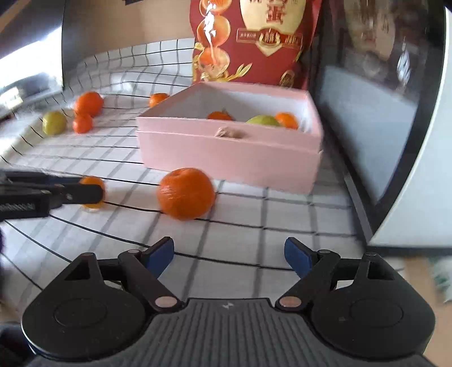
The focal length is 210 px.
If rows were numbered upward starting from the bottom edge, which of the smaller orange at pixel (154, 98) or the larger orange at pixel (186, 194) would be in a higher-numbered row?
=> the smaller orange
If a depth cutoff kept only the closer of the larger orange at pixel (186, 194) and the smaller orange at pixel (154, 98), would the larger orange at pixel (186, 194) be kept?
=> yes
